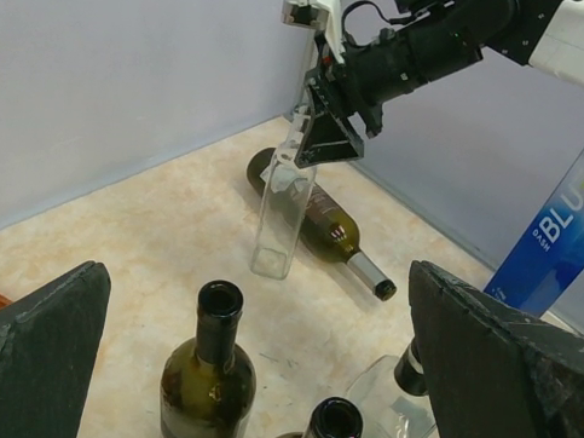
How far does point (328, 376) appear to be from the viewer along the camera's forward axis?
0.64 m

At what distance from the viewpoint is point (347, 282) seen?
0.75 metres

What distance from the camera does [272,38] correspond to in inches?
34.92

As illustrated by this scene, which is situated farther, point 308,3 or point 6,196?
point 6,196

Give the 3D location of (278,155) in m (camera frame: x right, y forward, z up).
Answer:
(-0.016, 0.607, 0.074)

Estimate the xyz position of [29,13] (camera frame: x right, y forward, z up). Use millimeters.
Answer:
(-299, 568, 234)

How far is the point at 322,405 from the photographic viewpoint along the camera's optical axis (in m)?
0.30

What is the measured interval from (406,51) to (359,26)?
469mm

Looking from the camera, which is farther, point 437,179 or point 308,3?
point 437,179

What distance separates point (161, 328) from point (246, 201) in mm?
265

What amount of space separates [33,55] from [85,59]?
7.0 centimetres

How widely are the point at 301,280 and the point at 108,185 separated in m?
0.33

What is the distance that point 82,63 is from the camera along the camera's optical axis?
65.6 centimetres

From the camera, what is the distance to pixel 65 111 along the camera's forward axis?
0.68m

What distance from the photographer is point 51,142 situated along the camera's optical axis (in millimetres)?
693

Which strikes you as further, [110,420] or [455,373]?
[110,420]

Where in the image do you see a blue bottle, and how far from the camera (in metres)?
(576, 224), 0.605 metres

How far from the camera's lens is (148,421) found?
1.825 ft
